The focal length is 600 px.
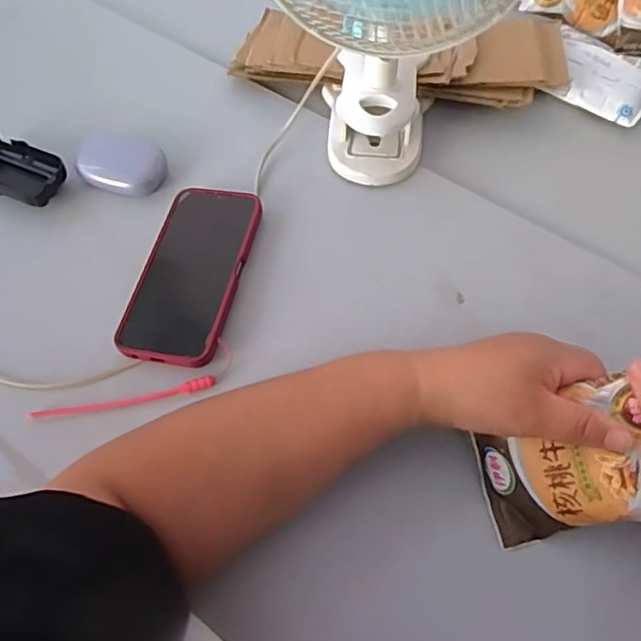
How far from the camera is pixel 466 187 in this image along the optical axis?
0.548 metres

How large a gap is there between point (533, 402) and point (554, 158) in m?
0.304

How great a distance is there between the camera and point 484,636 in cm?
37.7

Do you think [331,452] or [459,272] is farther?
[459,272]

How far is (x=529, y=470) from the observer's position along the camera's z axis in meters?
0.376

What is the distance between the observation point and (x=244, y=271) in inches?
19.40

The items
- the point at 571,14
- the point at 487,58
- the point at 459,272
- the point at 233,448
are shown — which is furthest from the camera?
the point at 571,14

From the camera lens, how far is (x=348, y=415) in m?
0.361

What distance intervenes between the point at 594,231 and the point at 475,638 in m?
0.345

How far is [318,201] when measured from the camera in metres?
0.518

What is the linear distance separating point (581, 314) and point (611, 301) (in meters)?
0.026

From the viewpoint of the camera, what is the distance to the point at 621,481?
1.162ft

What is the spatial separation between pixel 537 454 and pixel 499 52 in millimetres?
386

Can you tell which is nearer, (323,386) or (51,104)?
(323,386)

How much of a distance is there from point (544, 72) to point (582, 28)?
11.2cm

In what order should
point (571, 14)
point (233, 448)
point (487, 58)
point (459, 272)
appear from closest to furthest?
point (233, 448) → point (459, 272) → point (487, 58) → point (571, 14)

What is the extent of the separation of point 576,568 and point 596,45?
492 mm

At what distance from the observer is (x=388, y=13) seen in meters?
0.458

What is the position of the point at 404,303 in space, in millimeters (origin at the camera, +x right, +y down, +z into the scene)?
(68, -13, 480)

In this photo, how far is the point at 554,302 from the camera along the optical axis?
0.470 metres

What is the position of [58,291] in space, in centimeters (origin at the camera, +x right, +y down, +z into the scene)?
(-22.6, -2.5, 51.6)

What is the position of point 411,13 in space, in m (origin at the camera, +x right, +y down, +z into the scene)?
(0.070, -0.234, 0.454)

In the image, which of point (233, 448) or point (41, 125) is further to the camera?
point (41, 125)
